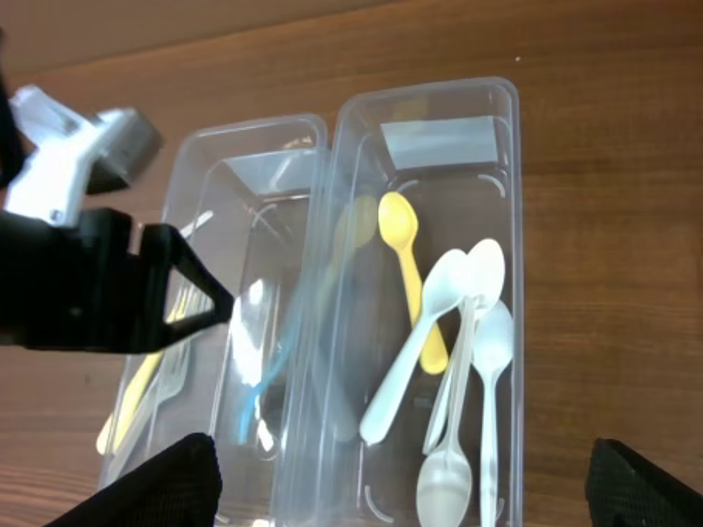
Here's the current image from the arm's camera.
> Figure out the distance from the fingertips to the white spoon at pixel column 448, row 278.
294 mm.
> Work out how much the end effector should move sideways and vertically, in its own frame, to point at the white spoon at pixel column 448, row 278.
Right 34 mm, then down 90 mm.
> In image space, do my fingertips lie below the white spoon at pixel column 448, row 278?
Yes.
